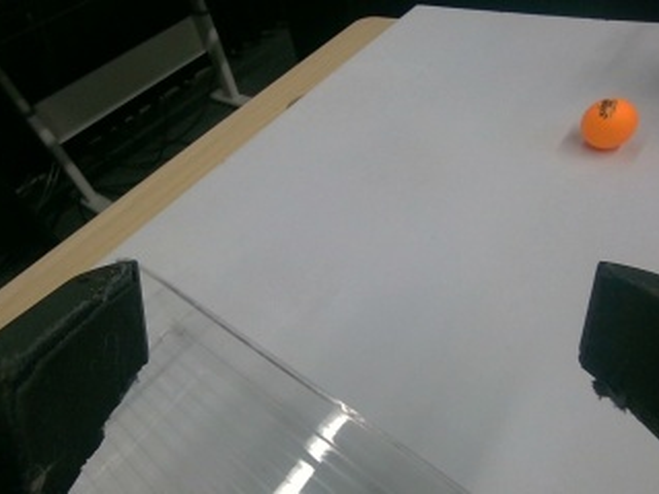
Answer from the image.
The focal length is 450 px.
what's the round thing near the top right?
a small ball
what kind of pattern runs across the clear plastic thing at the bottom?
straight parallel lines
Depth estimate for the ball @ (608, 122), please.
roughly 35.6 cm
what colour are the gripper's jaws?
black
